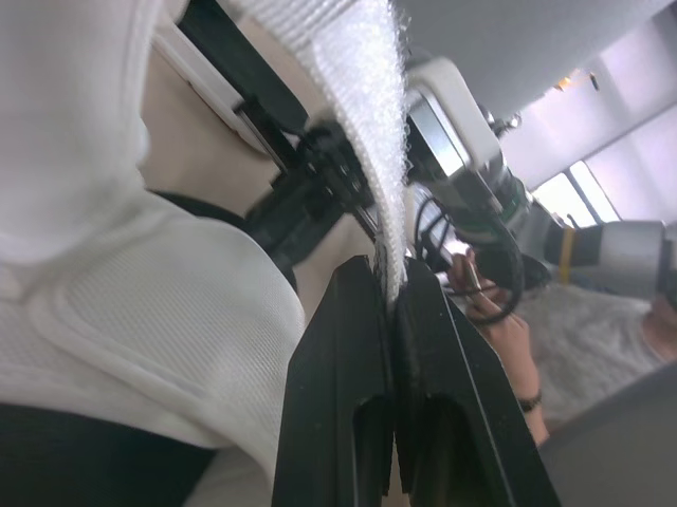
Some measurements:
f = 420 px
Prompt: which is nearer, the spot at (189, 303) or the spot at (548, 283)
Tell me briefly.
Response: The spot at (189, 303), by the look of it.

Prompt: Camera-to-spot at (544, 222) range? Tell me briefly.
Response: Around 0.350 m.

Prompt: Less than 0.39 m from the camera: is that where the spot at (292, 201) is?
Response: yes

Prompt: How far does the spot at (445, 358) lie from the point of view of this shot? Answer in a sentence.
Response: That's 0.062 m.

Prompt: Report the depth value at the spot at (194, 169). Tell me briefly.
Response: Approximately 0.255 m.

